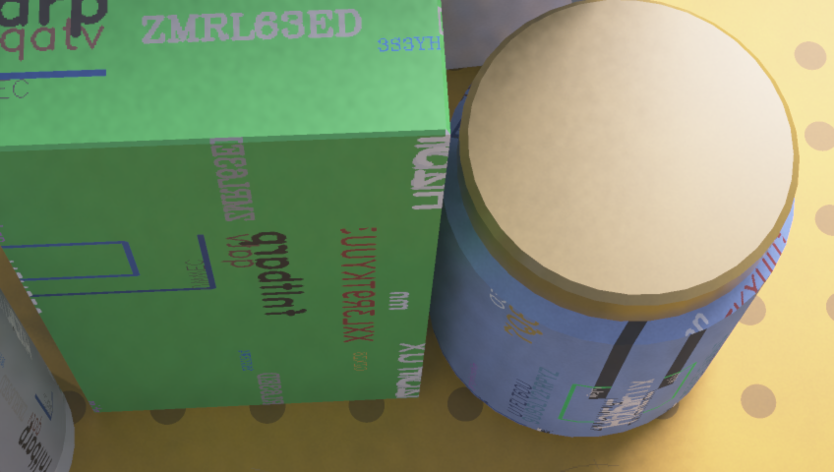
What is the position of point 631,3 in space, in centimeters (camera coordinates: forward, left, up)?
(39.0, -5.3, 5.7)

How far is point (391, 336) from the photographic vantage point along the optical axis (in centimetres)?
41.0

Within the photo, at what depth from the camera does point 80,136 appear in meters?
0.297

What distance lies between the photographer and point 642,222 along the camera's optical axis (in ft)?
1.207

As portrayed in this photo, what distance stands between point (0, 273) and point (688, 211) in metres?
0.217

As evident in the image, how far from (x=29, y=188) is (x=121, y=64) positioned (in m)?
0.032

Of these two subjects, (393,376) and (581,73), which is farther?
(393,376)

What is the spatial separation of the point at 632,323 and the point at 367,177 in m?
0.091

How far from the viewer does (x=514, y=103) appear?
1.242ft

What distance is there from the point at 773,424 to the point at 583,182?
13.3 cm

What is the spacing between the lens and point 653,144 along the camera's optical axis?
37.6 cm

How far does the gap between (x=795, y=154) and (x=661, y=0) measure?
6.04 inches

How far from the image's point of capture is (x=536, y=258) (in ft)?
1.193

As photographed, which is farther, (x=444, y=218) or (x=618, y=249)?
(x=444, y=218)

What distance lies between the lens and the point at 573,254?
1.195 ft

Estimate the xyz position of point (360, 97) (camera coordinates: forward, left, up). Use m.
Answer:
(0.302, 0.011, 0.026)

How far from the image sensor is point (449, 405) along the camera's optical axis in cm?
46.4

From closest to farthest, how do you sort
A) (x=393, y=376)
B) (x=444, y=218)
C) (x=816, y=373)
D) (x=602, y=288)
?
(x=602, y=288) → (x=444, y=218) → (x=393, y=376) → (x=816, y=373)

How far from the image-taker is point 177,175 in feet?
1.019

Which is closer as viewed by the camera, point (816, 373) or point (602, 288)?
point (602, 288)

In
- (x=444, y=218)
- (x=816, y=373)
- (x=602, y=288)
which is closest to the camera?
(x=602, y=288)

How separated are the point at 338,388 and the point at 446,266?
6.1 centimetres

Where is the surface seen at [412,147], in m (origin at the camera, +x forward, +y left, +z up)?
(0.305, 0.001, 0.017)
